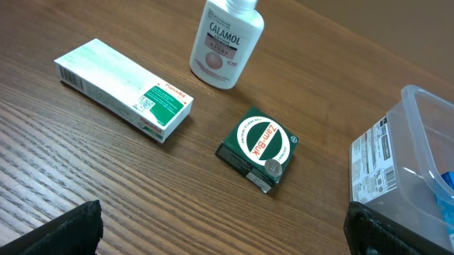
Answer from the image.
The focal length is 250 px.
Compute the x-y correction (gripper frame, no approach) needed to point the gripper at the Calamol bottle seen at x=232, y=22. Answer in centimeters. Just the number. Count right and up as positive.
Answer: [0.7, 5.4]
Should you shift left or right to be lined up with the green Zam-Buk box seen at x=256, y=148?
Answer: right
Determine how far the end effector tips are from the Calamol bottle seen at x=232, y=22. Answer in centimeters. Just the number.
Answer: 19.4
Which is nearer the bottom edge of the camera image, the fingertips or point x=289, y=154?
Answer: the fingertips
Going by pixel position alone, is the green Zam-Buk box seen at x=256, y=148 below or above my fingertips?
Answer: above
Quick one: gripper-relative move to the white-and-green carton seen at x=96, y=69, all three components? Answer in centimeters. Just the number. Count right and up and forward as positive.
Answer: [-11.9, 1.6, 15.9]
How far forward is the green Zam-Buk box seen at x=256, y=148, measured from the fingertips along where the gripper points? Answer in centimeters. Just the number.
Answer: 13.5
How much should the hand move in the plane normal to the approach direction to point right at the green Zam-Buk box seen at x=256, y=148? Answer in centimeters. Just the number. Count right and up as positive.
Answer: [3.0, -5.4]
